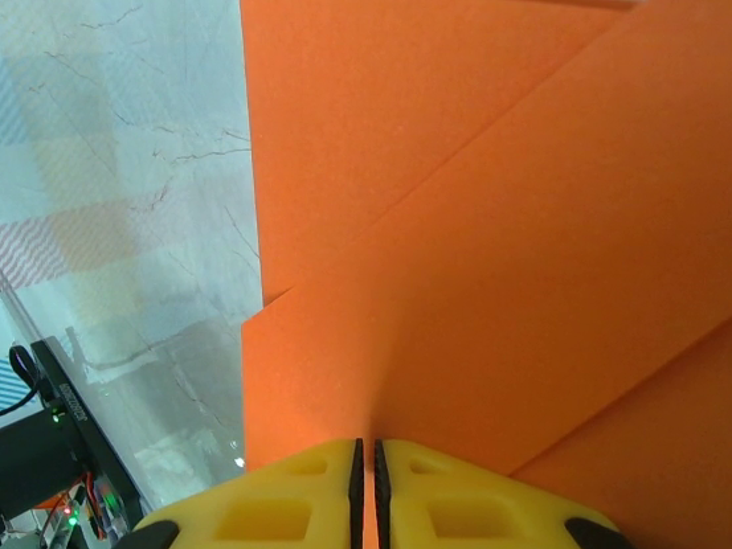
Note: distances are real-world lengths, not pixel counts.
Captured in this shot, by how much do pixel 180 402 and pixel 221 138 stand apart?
0.118 meters

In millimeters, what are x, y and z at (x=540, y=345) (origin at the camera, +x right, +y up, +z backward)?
(21, -8, -62)

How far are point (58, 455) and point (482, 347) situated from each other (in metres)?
0.395

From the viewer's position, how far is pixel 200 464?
7.65 inches

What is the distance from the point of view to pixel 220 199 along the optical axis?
0.112 metres

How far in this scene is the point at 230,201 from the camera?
0.358ft

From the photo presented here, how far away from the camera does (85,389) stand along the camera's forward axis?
349mm

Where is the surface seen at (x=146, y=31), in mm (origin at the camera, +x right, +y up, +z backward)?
(-48, 54, -113)

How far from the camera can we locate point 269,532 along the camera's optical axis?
7.0 cm

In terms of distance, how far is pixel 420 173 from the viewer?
67 mm

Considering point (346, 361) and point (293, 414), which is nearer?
point (346, 361)

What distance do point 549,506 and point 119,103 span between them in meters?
0.138

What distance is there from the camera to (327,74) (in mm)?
74

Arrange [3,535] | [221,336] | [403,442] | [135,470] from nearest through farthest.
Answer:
[403,442], [221,336], [135,470], [3,535]

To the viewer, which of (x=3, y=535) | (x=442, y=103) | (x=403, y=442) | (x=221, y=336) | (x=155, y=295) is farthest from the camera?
(x=3, y=535)

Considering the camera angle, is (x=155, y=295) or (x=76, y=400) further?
(x=76, y=400)

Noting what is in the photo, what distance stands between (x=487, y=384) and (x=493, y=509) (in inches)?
0.65

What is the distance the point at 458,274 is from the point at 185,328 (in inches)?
4.40

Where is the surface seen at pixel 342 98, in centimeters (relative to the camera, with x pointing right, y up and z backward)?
(-0.3, 2.5, -7.3)

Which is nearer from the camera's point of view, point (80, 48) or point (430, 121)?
point (430, 121)

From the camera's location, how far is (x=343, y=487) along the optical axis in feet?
0.233

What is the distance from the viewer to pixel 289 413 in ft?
0.378
